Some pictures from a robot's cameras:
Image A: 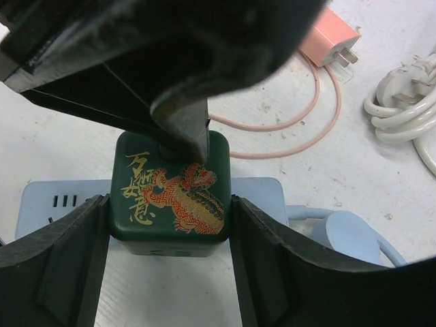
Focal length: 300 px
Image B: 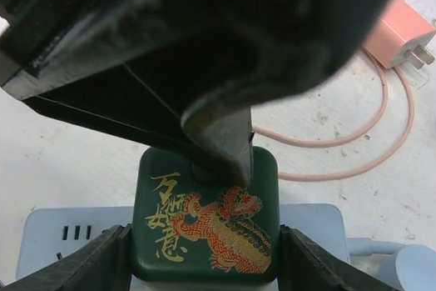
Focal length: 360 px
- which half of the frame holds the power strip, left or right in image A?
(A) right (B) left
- B
